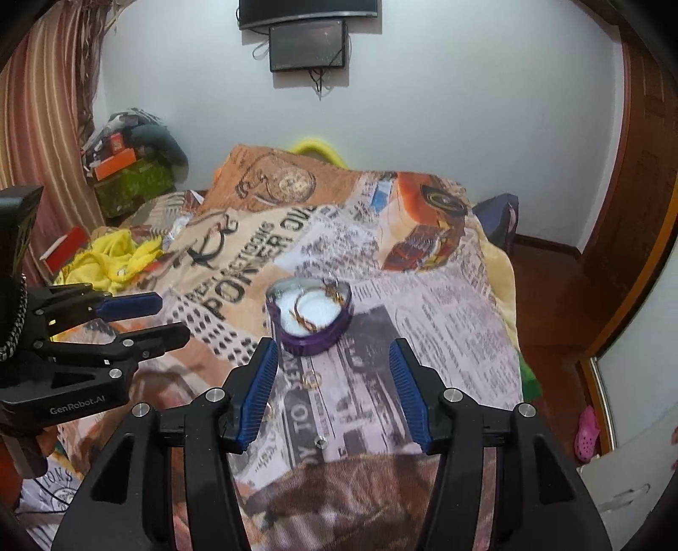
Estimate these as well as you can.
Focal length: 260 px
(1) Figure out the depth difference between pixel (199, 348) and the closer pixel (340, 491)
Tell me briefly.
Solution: Depth difference is 97 mm.
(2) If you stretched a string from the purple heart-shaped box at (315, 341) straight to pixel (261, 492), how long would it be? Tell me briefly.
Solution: Close to 154 mm.
